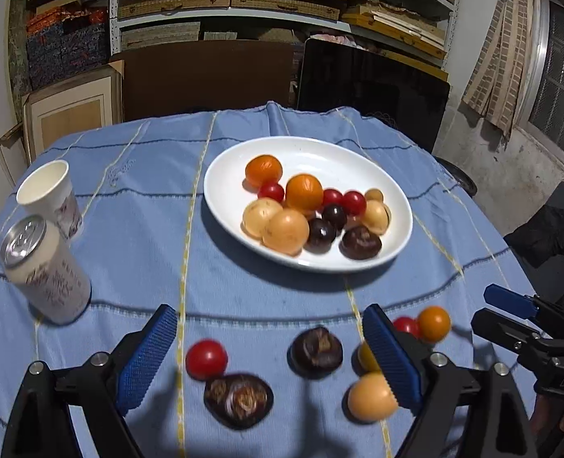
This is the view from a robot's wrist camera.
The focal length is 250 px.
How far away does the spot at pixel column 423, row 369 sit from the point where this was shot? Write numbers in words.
six centimetres
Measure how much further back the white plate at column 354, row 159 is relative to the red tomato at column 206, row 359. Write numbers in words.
twenty-two centimetres
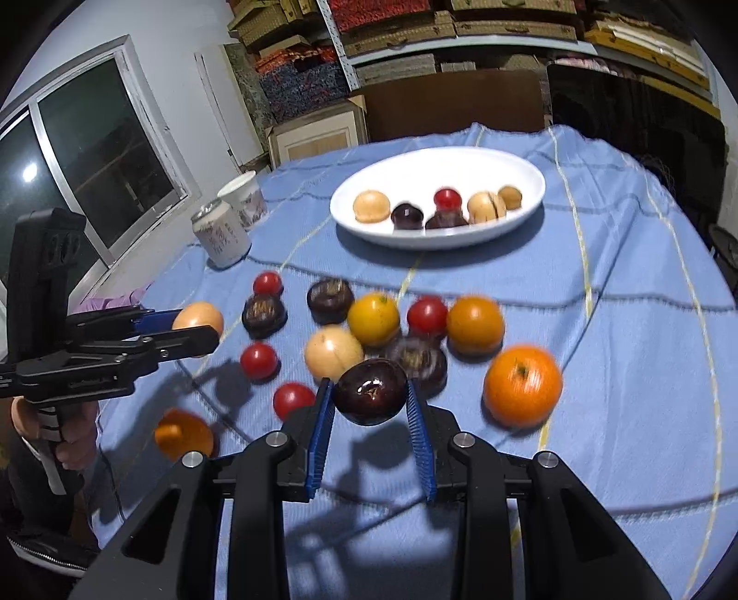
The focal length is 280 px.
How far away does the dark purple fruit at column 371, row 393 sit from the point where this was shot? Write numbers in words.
eleven centimetres
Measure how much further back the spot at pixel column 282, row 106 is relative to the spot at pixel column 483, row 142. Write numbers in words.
eighty-eight centimetres
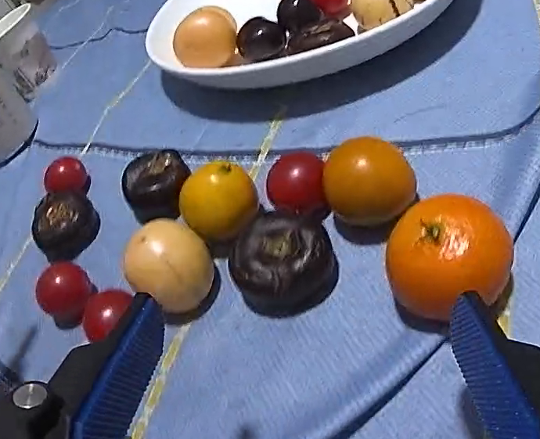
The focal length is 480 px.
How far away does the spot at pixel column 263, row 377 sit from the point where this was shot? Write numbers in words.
eighteen centimetres
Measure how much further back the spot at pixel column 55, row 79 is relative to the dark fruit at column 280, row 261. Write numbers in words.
twenty-seven centimetres
